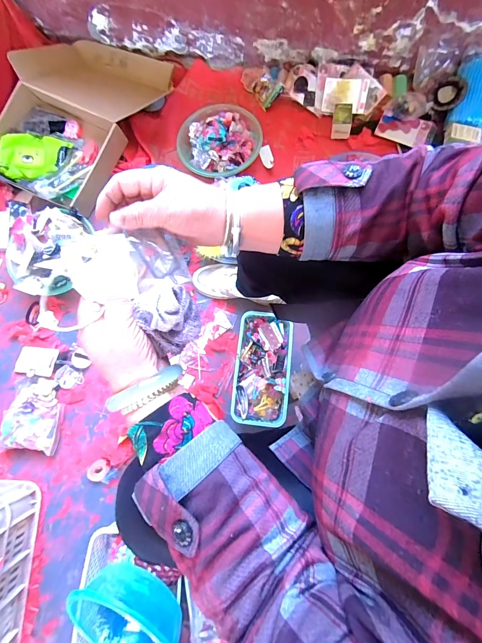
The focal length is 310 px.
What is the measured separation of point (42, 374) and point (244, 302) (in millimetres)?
544

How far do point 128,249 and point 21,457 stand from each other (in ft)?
2.467

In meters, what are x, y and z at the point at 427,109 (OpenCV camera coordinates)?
(0.539, -0.615, 0.878)

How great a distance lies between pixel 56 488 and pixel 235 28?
4.449 ft

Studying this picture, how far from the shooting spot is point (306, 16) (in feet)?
2.703

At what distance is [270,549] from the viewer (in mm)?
247

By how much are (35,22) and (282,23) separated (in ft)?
2.670

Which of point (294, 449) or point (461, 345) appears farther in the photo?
point (294, 449)

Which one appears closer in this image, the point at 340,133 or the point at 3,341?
the point at 3,341

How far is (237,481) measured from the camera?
0.264 m

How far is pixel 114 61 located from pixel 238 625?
1.402 meters

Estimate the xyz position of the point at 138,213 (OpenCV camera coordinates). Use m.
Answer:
(-0.094, -0.099, 0.272)

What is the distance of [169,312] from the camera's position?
0.889 ft

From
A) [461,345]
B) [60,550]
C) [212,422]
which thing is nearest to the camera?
[461,345]

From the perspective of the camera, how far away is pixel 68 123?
0.875 metres

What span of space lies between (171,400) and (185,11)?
114.5 cm

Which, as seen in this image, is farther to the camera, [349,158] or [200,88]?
[200,88]

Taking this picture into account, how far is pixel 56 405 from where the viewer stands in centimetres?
77.1

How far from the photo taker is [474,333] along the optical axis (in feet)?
0.592

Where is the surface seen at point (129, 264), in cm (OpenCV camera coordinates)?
(-11.0, -5.7, 29.6)

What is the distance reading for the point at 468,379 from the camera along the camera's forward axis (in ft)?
0.475

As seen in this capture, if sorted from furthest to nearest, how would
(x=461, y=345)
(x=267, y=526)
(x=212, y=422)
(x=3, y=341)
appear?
(x=3, y=341) → (x=212, y=422) → (x=267, y=526) → (x=461, y=345)

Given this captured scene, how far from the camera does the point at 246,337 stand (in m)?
0.770
